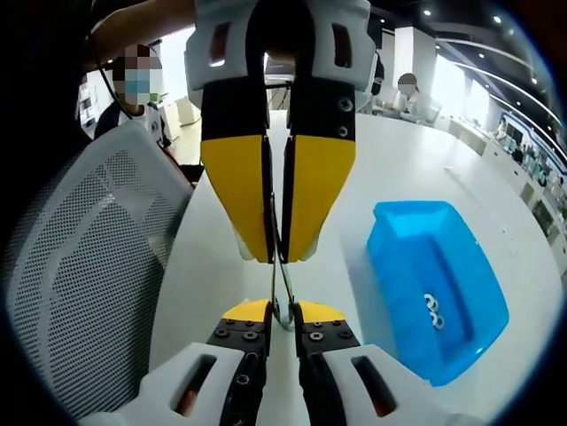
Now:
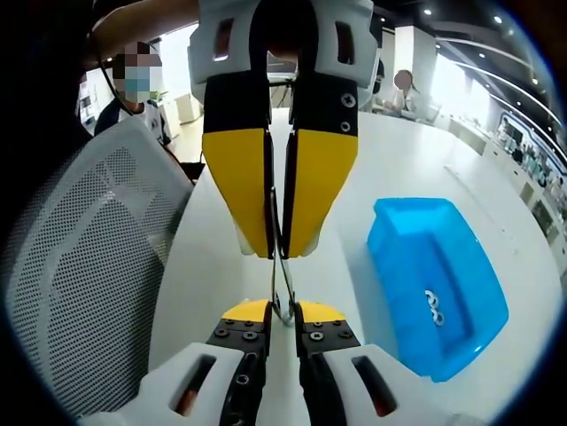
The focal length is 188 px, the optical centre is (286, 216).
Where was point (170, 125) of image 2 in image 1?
[170, 127]
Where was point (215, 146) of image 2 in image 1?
[213, 154]
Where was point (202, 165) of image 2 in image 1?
[201, 168]
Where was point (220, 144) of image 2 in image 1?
[217, 151]
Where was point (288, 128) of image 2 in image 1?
[286, 132]
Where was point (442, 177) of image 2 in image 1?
[442, 179]
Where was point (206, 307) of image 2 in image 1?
[206, 310]
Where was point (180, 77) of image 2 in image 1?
[179, 79]
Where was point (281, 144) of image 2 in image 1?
[279, 148]
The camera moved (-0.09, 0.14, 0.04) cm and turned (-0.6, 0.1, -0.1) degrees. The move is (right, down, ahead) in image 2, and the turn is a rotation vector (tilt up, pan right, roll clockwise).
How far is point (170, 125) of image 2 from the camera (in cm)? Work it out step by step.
Same point in image 1: (170, 127)
Lens distortion: too large to triangulate
Estimated depth ≈ 242.1 cm
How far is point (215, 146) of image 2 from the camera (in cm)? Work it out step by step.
Same point in image 1: (213, 154)
Lens distortion: too large to triangulate
Estimated depth ≈ 5.3 cm
